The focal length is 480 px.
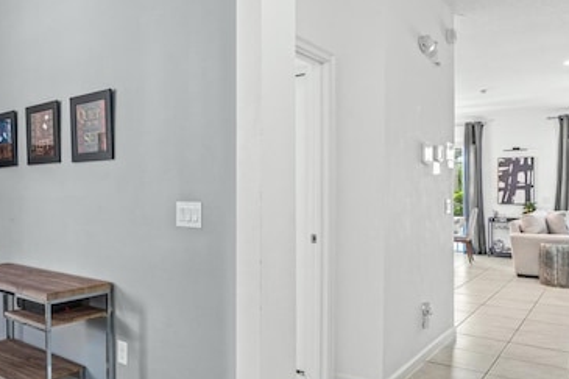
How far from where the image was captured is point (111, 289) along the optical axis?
263 cm

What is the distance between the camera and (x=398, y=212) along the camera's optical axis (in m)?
3.25

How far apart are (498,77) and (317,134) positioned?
16.1ft

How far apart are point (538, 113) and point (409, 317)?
25.9ft

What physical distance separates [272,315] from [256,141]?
716mm

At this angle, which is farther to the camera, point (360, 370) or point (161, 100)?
point (360, 370)

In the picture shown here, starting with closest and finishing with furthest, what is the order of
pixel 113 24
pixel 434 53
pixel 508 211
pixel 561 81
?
pixel 113 24 < pixel 434 53 < pixel 561 81 < pixel 508 211

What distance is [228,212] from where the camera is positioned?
7.28ft

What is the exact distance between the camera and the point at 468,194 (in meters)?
10.3

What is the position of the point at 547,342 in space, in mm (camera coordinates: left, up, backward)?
(-2158, -1277, -4280)

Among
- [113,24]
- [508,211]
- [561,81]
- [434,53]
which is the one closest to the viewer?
[113,24]

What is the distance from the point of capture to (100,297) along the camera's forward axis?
2.67 metres

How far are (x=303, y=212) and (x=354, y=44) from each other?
1121 millimetres

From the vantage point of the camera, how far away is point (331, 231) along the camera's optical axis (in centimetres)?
317

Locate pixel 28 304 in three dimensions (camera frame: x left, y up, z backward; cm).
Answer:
(178, -80, -314)

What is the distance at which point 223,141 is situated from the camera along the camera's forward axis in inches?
88.4

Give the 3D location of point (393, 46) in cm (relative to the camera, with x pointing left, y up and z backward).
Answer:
(-67, 90, -318)

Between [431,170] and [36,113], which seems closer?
[36,113]

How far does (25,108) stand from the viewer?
3228mm

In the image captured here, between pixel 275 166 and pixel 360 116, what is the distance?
50.3 inches

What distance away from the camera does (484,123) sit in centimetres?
1027

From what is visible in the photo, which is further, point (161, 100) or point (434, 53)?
point (434, 53)

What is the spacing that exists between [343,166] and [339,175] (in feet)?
0.22
